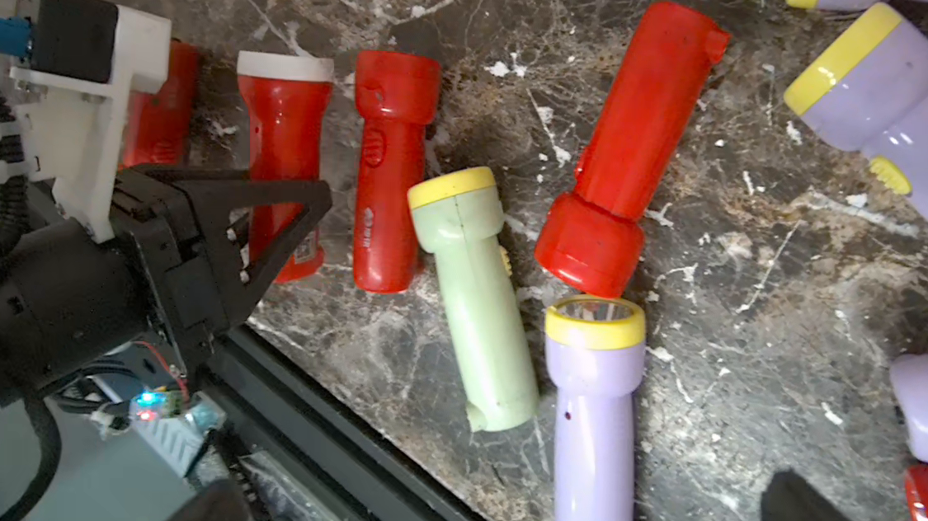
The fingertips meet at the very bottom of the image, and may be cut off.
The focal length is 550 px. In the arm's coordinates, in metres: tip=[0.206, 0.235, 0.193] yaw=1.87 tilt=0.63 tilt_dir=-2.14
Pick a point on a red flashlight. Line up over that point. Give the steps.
Red flashlight: at (591, 241)
Going straight down, the gripper lands at: (671, 307)
Offset right in the image ~ -0.027 m
Offset up in the image ~ 0.031 m
Image right, in the arm's axes = (cos(yaw), sin(yaw)) = (cos(1.87), sin(1.87)) = (-0.295, 0.956)
Image up, in the arm's axes = (-sin(yaw), cos(yaw)) = (-0.956, -0.295)
Move = offset right * image right + offset up * image up = -0.027 * (-0.295, 0.956) + 0.031 * (-0.956, -0.295) = (-0.022, -0.035) m
New position = tip + move = (0.206, 0.235) + (-0.022, -0.035) = (0.184, 0.200) m
Length of the move = sqrt((-0.022)**2 + (-0.035)**2) = 0.041 m
Already lined up (within 0.02 m)? 0.041 >= 0.02, so no
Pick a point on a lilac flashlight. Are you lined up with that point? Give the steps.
Lilac flashlight: at (591, 326)
Going straight down, the gripper lands at: (671, 307)
Offset right in the image ~ -0.027 m
Offset up in the image ~ -0.002 m
Image right, in the arm's axes = (cos(yaw), sin(yaw)) = (cos(1.87), sin(1.87)) = (-0.295, 0.956)
Image up, in the arm's axes = (-sin(yaw), cos(yaw)) = (-0.956, -0.295)
Move = offset right * image right + offset up * image up = -0.027 * (-0.295, 0.956) + (-0.002) * (-0.956, -0.295) = (0.010, -0.025) m
New position = tip + move = (0.206, 0.235) + (0.010, -0.025) = (0.216, 0.210) m
Length of the move = sqrt(0.010**2 + (-0.025)**2) = 0.027 m
Lined up (within 0.02 m)? 0.027 >= 0.02, so no
